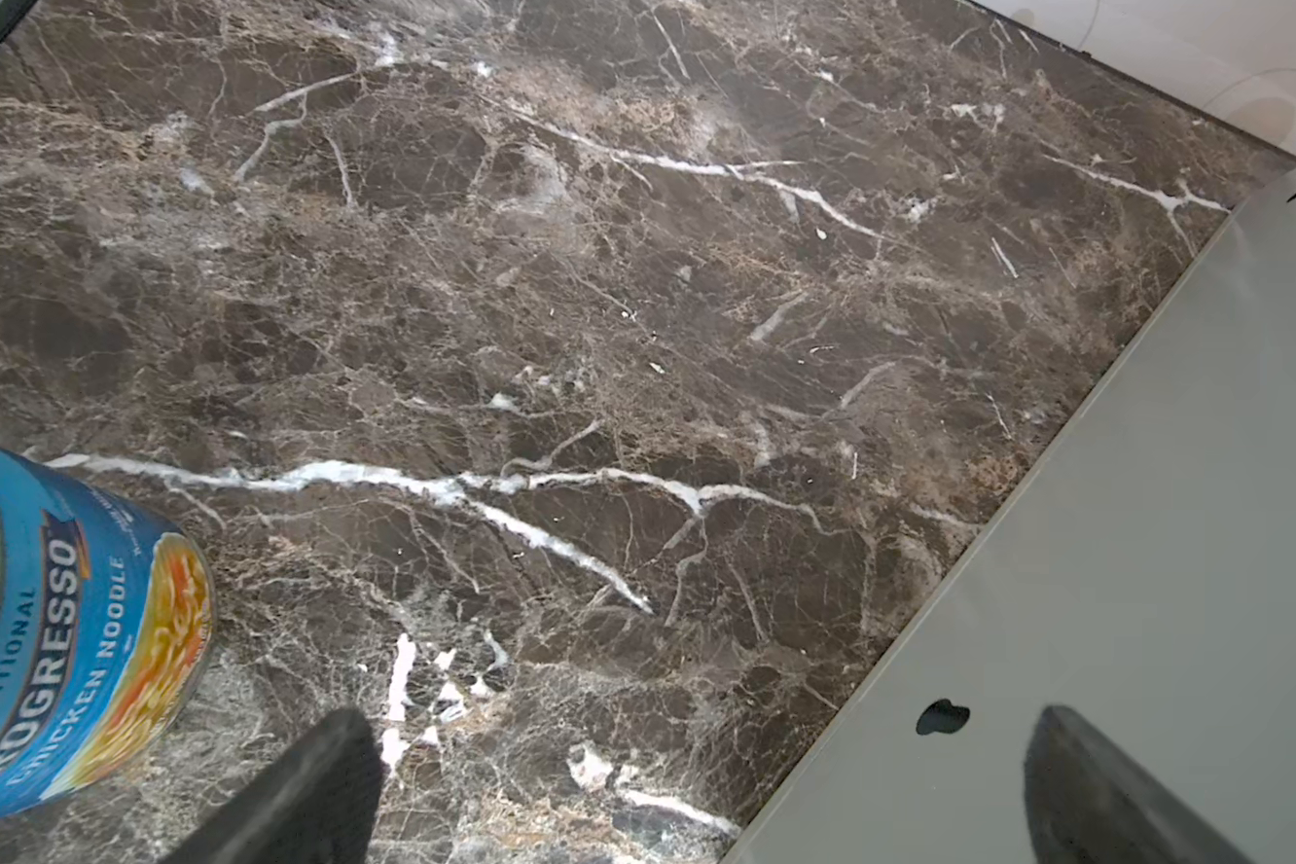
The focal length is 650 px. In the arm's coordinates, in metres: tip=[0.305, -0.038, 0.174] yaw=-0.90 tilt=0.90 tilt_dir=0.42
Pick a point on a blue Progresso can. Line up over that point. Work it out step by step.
Blue Progresso can: pixel (26, 633)
Spot straight below the gripper: (556, 706)
Gap right in the image ≈ -0.118 m
Gap up in the image ≈ 0.019 m
Image right, in the arm's axes = (cos(yaw), sin(yaw)) = (cos(-0.90), sin(-0.90)) = (0.622, -0.783)
Image up, in the arm's axes = (-sin(yaw), cos(yaw)) = (0.783, 0.622)
Move = gap right * image right + gap up * image up = -0.118 * (0.622, -0.783) + 0.019 * (0.783, 0.622) = (-0.059, 0.104) m
Target = tip + move = (0.305, -0.038) + (-0.059, 0.104) = (0.246, 0.066) m
Distance to move = sqrt((-0.059)^2 + 0.104^2) = 0.120 m
Lined up before moving (within 0.02 m)? 0.120 >= 0.02, so no
